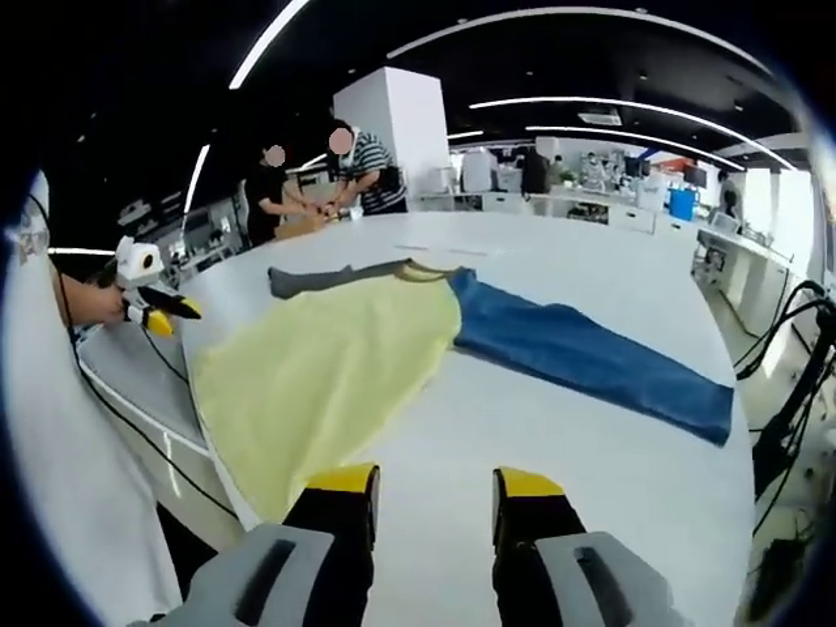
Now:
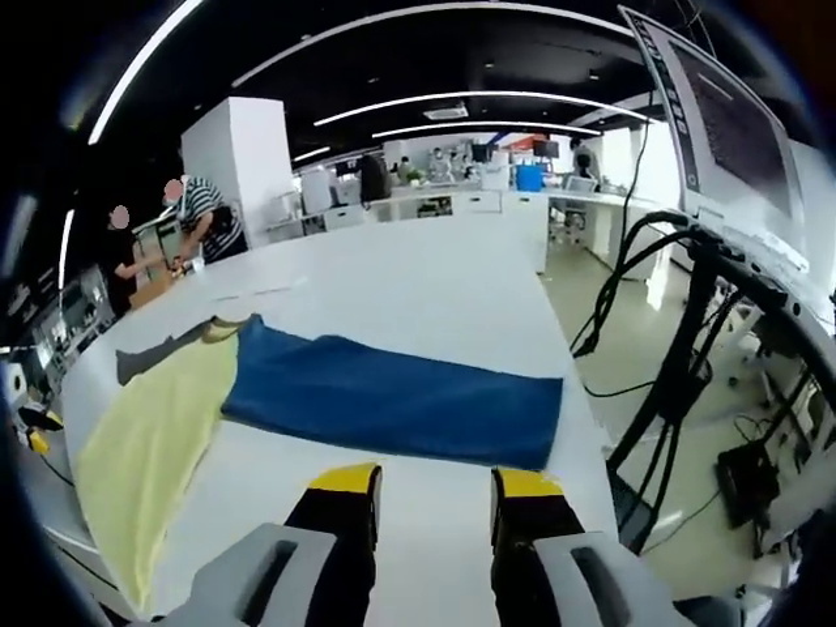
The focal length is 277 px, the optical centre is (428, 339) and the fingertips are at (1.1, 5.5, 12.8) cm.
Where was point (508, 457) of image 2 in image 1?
[706, 432]
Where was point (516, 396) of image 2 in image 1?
[707, 391]
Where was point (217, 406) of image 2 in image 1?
[448, 338]
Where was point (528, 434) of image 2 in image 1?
[716, 419]
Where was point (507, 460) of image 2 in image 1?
[703, 433]
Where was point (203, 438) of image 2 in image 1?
[432, 363]
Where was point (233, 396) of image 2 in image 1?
[466, 332]
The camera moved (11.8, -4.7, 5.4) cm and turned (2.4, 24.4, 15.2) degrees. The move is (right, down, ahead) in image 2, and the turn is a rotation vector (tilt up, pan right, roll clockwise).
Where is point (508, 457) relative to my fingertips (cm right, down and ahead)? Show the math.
Same point in image 1: (706, 432)
Lens distortion: too large to triangulate
Depth by eye ~ 16.3 cm
Right of the camera ~ 5.2 cm
Down from the camera ~ 7.7 cm
From the fingertips = (right, down, depth) - fingertips = (5.2, 7.7, 16.3) - (1.1, 5.5, 12.8) = (4.1, 2.2, 3.5) cm
Is that point where the fingertips would close? no
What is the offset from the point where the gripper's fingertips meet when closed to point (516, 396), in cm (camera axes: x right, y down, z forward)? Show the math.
Same point in image 1: (707, 391)
Lens distortion: too large to triangulate
Depth by eye ~ 20.6 cm
Right of the camera ~ 6.9 cm
Down from the camera ~ 4.5 cm
From the fingertips = (right, down, depth) - fingertips = (6.9, 4.5, 20.6) - (1.1, 5.5, 12.8) = (5.8, -1.0, 7.8) cm
Is that point where the fingertips would close? no
